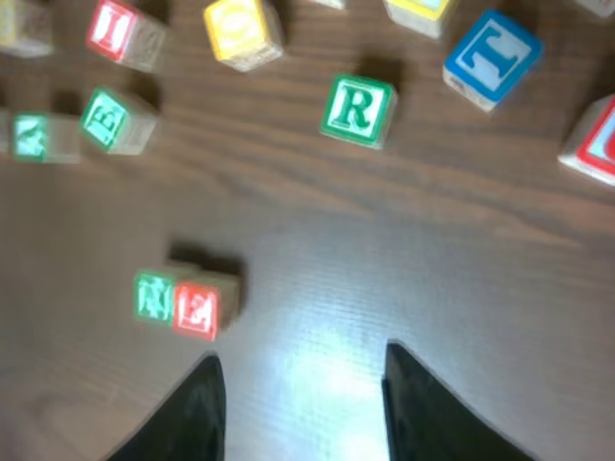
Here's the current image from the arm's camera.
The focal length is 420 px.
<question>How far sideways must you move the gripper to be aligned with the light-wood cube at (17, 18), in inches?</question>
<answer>7.3 in left</answer>
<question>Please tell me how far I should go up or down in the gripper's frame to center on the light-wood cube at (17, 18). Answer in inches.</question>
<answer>3.3 in up</answer>
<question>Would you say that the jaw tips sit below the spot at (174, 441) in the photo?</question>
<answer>no</answer>
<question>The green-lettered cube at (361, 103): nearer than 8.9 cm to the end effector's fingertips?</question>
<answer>no</answer>
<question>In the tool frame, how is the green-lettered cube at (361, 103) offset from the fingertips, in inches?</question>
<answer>1.3 in right, 1.7 in up, 5.5 in forward</answer>
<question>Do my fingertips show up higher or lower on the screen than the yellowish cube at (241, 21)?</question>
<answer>lower</answer>
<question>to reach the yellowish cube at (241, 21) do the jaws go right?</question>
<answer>no</answer>
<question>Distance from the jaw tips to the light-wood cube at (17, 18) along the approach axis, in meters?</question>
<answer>~0.235 m</answer>
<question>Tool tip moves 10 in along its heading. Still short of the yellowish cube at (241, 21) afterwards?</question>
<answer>no</answer>
